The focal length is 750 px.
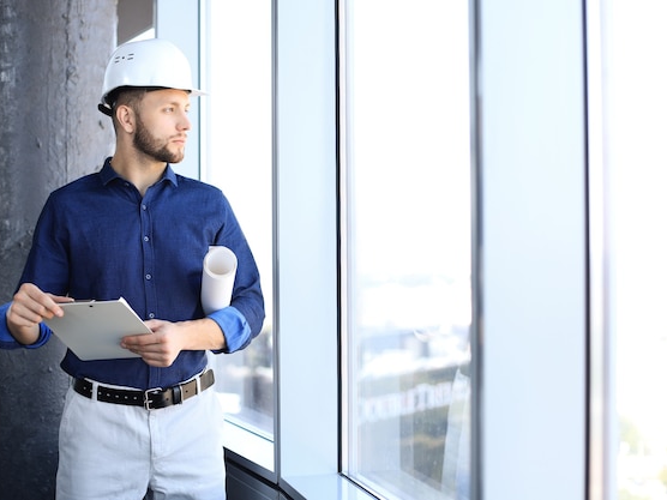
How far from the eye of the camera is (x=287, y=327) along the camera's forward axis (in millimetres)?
2530

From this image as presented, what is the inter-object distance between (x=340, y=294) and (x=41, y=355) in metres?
1.16

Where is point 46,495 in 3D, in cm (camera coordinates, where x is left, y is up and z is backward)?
(109, -93, -282)

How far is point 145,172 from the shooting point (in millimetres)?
2038

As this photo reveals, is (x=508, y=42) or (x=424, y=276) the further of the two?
(x=424, y=276)

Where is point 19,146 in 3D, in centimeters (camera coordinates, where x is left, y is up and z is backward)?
(116, 38, -274)

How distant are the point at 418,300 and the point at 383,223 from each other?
1.11ft

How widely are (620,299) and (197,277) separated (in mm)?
1068

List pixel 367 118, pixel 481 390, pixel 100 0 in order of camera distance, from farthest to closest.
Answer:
pixel 100 0
pixel 367 118
pixel 481 390

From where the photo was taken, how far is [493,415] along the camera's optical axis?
1522mm

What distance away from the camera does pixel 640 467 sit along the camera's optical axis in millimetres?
1465

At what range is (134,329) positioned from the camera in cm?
171

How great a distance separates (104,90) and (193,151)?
1258mm

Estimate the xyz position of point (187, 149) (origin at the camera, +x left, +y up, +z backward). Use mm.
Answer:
(642, 444, -3281)

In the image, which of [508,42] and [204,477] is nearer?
[508,42]

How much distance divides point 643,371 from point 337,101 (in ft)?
4.83

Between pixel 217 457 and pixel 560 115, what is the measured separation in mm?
1267

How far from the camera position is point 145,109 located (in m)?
2.01

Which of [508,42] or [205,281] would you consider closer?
[508,42]

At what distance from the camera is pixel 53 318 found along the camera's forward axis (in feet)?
5.59

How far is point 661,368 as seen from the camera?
1.42 metres

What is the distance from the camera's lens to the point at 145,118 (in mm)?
1999

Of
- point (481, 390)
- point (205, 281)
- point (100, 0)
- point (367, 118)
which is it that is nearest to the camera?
point (481, 390)
